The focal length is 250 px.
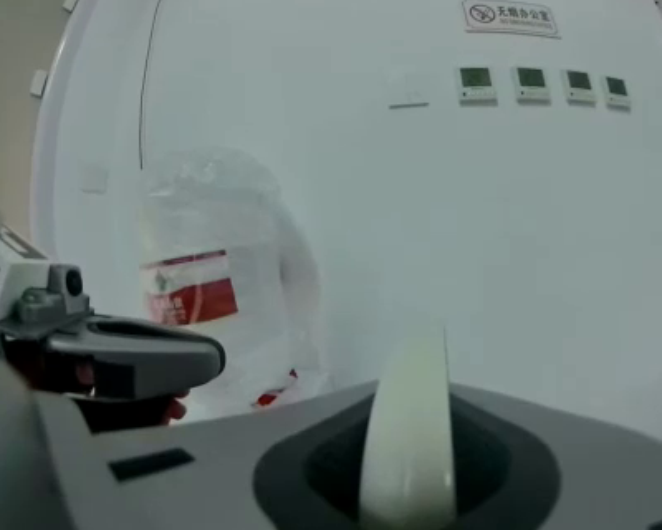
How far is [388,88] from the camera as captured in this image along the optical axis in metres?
0.472

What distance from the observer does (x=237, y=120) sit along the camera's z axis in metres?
0.602

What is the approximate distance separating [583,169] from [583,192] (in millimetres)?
56

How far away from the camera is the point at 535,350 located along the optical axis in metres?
0.436

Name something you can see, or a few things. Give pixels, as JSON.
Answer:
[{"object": "wall sign", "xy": [512, 15]}]

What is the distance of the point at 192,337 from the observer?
161 millimetres

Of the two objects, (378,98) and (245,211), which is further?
(378,98)

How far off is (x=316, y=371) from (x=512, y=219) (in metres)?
0.588

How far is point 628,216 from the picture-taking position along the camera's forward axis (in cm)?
31.1

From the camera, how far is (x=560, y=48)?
12.13 inches

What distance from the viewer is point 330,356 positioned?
603 mm

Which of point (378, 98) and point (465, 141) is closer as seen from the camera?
point (465, 141)

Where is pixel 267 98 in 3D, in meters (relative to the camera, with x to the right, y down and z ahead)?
(-0.178, -0.403, 0.568)

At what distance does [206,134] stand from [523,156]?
795 mm

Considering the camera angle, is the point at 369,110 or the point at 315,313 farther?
the point at 315,313

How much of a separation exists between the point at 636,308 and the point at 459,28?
85.4 centimetres

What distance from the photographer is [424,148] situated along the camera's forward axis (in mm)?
467

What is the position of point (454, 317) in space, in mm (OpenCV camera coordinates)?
(264, 119, 492)
